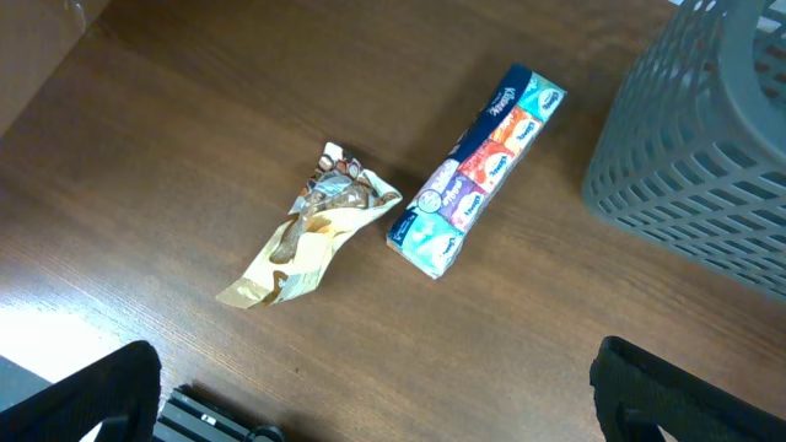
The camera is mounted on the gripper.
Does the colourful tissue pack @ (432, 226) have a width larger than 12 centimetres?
no
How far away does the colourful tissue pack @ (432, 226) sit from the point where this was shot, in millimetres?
420 millimetres
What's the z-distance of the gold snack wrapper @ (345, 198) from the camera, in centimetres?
43.2 centimetres
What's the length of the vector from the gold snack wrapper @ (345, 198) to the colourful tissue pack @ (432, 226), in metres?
0.098 metres
